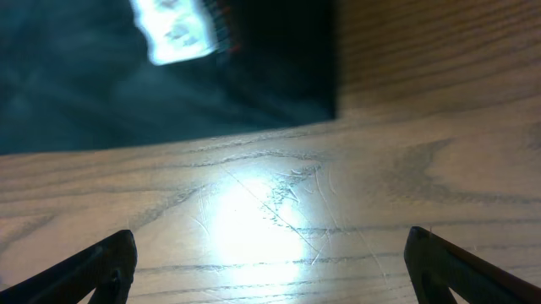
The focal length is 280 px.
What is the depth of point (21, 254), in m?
0.213
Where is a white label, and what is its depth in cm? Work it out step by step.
Position in the image: (173, 21)
Edges: (143, 33), (210, 20)
Apparent span = √((210 - 143)² + (33 - 20)²) = 68 px
Physical span ≈ 4.2 cm
Distance = focal length · physical span / apparent span = 280 · 4.2 / 68 = 17.3 cm
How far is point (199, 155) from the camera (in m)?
0.180
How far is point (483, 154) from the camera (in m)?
0.164
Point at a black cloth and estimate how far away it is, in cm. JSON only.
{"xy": [89, 98], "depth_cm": 17.7}
